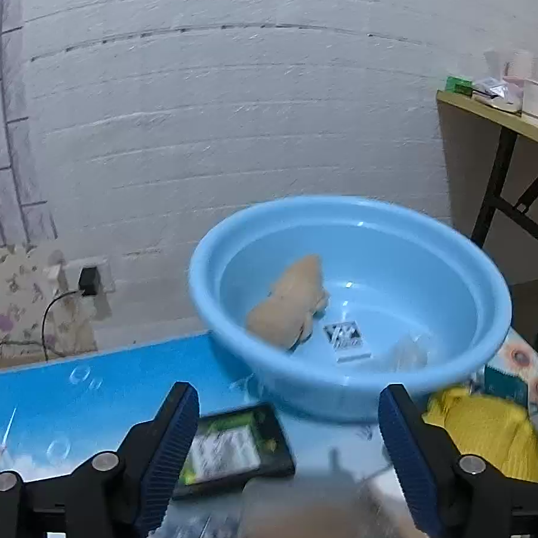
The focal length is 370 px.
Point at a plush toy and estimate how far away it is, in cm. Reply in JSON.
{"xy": [282, 319], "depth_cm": 30.3}
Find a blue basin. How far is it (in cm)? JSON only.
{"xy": [405, 281], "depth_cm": 37.1}
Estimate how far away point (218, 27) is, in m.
0.539
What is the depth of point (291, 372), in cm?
19.3
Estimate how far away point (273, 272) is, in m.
0.362
